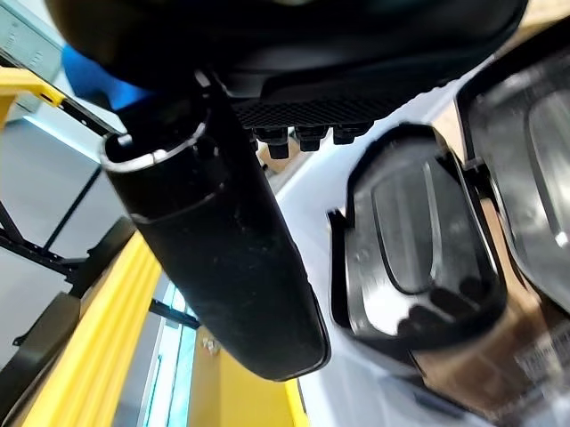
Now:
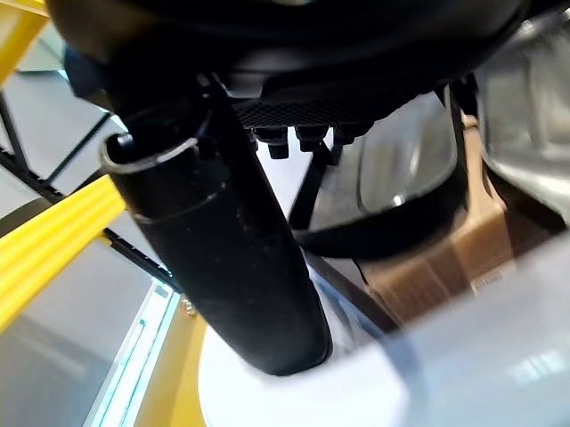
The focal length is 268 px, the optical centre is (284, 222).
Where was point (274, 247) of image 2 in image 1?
on the gripper
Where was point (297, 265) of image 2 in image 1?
on the gripper
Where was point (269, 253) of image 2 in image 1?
on the gripper
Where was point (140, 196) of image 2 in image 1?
on the gripper
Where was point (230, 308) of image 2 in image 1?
on the gripper
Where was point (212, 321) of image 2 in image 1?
on the gripper
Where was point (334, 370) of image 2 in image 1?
out of view
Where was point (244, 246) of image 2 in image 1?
on the gripper
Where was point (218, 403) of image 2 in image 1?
out of view
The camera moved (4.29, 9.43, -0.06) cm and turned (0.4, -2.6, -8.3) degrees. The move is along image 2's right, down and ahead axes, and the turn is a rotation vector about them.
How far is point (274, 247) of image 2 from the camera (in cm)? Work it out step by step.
Same point in image 1: it moves with the camera, so can't triangulate
Depth by eye ≈ 6.5 cm
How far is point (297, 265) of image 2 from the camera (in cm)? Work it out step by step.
Same point in image 1: it moves with the camera, so can't triangulate
Depth by eye ≈ 7.5 cm
